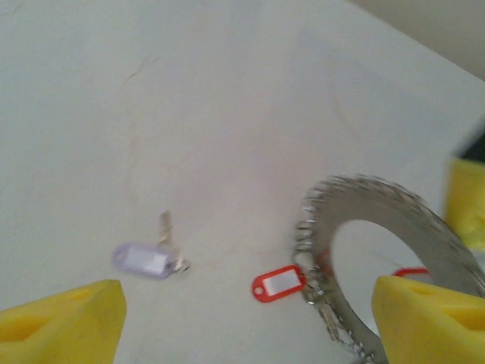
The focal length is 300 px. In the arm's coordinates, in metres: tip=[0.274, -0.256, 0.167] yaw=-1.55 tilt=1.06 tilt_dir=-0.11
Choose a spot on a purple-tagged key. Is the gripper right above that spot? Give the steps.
Purple-tagged key: at (137, 258)
Going straight down, the gripper lands at: (203, 343)
Gap right in the image ≈ -0.058 m
Gap up in the image ≈ 0.060 m
Image right, in the arm's axes = (cos(yaw), sin(yaw)) = (cos(-1.55), sin(-1.55)) = (0.021, -1.000)
Image up, in the arm's axes = (-sin(yaw), cos(yaw)) = (1.000, 0.021)
Move = gap right × image right + gap up × image up = -0.058 × (0.021, -1.000) + 0.060 × (1.000, 0.021) = (0.059, 0.059) m
Target = tip + move = (0.274, -0.256) + (0.059, 0.059) = (0.333, -0.197) m
Distance to move = √(0.059² + 0.059²) = 0.083 m
Lined up (within 0.02 m)? 0.083 ≥ 0.02, so no
